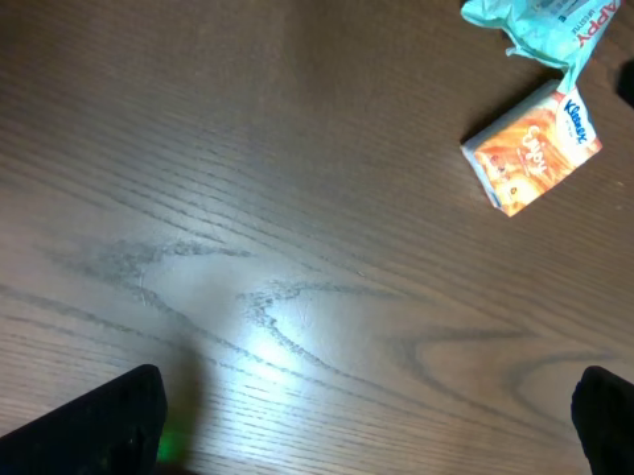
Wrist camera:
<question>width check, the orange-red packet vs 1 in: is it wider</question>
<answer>yes</answer>
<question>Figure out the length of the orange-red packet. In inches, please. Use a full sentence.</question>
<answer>Physically, the orange-red packet is about 3.0 in in length.</answer>
